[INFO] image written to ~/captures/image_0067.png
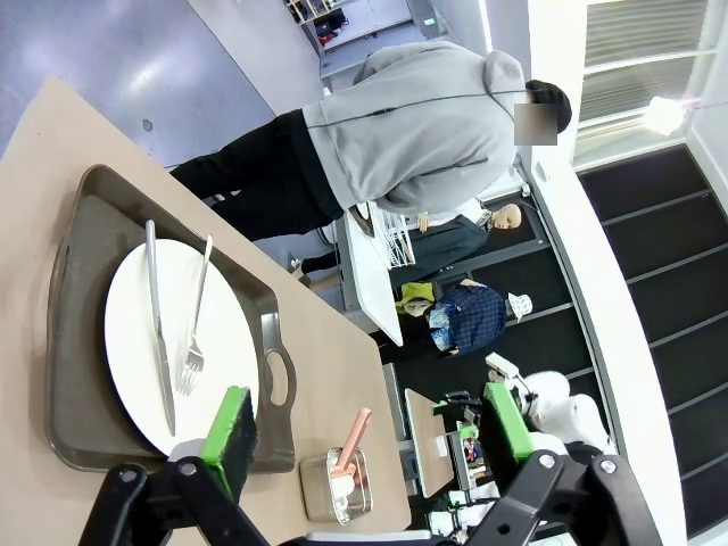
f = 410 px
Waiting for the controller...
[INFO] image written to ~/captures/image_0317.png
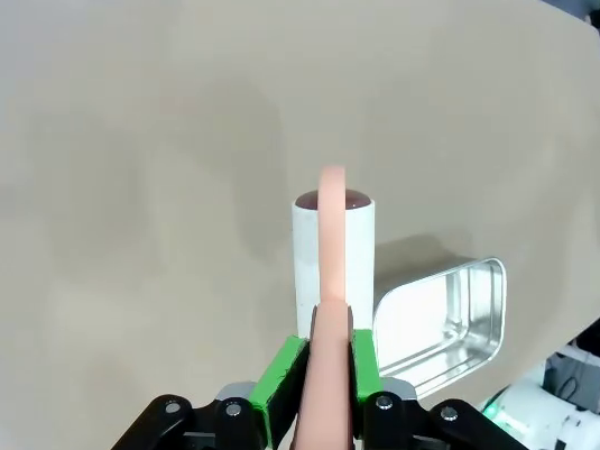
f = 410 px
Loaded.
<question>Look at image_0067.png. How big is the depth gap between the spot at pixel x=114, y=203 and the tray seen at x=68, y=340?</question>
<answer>9 centimeters</answer>
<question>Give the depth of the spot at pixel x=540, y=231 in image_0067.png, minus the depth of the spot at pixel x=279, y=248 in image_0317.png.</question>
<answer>377 centimeters</answer>
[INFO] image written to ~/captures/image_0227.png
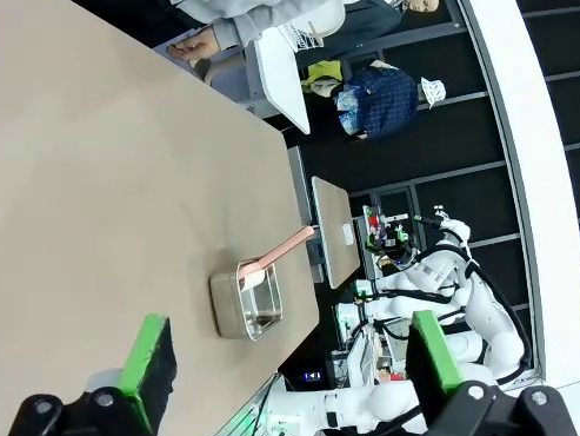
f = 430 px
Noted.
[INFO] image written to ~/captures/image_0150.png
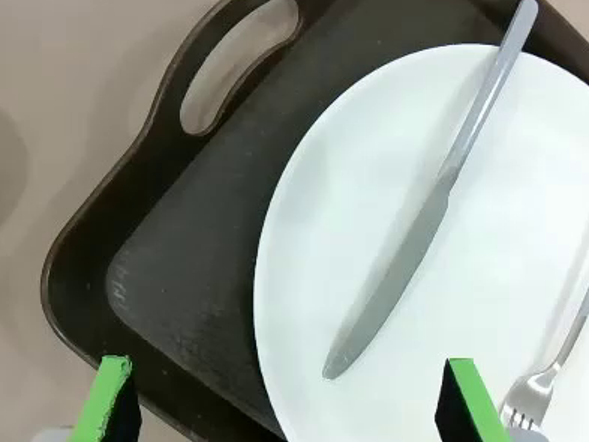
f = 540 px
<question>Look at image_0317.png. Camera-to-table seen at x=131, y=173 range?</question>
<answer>30 centimeters</answer>
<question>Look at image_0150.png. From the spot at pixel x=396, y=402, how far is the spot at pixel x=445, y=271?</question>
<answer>7 centimeters</answer>
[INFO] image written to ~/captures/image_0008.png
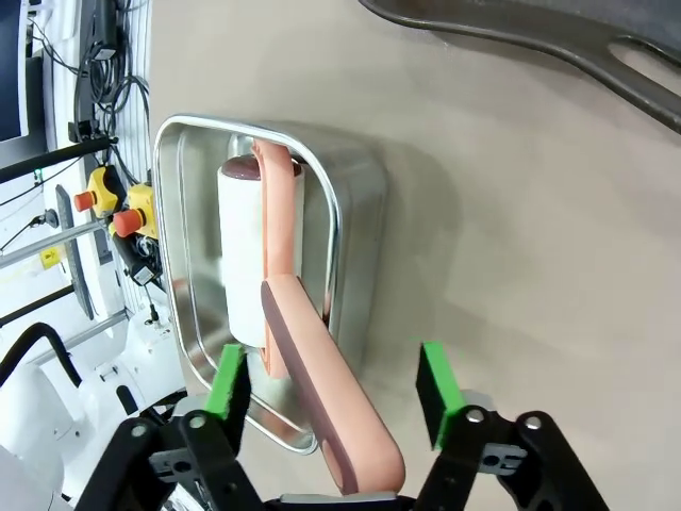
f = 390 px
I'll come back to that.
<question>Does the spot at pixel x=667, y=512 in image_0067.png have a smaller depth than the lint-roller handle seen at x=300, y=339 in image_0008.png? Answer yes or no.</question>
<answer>No</answer>
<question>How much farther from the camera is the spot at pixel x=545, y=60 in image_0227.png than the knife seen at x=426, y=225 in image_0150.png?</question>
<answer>299 centimeters</answer>
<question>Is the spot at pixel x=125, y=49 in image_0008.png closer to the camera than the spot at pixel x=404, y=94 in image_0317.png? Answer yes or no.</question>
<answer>No</answer>
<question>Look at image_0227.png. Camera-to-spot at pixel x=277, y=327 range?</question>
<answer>91 centimeters</answer>
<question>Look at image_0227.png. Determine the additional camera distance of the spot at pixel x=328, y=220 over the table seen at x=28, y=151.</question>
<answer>191 centimeters</answer>
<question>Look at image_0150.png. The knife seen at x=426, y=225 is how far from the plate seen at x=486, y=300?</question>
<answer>5 centimeters</answer>
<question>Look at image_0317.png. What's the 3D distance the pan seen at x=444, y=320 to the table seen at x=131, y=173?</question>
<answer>37 centimeters</answer>
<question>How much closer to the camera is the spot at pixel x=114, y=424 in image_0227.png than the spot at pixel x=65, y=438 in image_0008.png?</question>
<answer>38 centimeters</answer>
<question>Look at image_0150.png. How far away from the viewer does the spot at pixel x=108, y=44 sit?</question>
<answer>24 centimeters</answer>
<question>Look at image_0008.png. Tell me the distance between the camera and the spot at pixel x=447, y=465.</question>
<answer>8 centimeters</answer>
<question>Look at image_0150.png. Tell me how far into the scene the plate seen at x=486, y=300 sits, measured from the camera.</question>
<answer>26 centimeters</answer>
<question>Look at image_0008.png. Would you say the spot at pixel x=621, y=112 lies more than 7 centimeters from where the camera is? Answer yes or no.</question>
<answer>Yes</answer>
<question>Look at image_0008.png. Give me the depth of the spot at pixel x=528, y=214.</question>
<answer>15 centimeters</answer>
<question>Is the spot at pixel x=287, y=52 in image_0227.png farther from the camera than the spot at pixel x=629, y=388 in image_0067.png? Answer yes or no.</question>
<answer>No</answer>
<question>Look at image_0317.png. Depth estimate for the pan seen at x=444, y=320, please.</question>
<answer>45 centimeters</answer>
